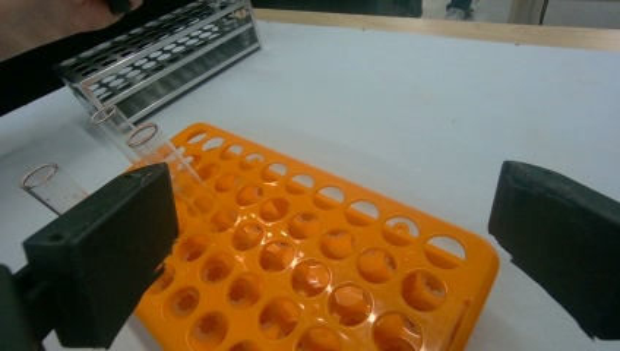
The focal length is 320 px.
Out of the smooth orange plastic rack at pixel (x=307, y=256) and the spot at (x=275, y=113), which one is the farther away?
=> The spot at (x=275, y=113) is further.
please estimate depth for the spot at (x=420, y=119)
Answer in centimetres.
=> 29.3 centimetres or so.
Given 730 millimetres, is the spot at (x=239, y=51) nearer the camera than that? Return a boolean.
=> True
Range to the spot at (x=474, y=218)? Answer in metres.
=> The camera is 0.207 metres from the spot at (x=474, y=218).
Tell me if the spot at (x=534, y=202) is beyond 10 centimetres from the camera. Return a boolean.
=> False
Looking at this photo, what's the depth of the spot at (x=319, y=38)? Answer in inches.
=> It's about 18.6 inches away.
